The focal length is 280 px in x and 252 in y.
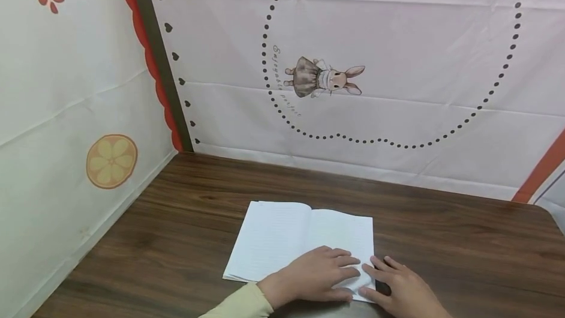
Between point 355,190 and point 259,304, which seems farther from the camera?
point 355,190

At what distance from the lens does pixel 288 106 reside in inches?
27.05

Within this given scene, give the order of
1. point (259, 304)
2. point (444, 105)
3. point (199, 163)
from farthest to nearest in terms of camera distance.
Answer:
1. point (199, 163)
2. point (444, 105)
3. point (259, 304)

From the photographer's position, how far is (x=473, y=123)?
0.611m

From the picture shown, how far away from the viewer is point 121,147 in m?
0.633

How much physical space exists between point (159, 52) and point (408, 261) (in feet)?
2.394

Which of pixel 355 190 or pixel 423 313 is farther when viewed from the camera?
pixel 355 190

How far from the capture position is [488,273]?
531 mm

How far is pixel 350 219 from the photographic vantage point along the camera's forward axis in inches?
24.70

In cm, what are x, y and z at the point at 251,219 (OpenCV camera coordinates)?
(-6.9, 15.0, 62.9)

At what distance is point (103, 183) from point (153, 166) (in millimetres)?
158

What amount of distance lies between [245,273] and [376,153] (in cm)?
44.1

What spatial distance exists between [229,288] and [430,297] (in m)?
0.342

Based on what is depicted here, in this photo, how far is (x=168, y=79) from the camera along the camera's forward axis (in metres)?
0.700

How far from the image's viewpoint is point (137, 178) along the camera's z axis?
69.5 centimetres

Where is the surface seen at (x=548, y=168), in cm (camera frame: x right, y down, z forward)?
(60.7, 2.3, 62.3)

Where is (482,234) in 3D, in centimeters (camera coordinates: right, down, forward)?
(43.9, 18.4, 59.7)

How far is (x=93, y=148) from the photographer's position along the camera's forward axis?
57.1cm

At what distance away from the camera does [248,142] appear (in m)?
0.780

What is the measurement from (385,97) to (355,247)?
368 millimetres

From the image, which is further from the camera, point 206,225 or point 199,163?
point 199,163

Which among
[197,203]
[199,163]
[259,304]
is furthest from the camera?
[199,163]

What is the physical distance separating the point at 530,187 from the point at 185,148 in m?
0.901
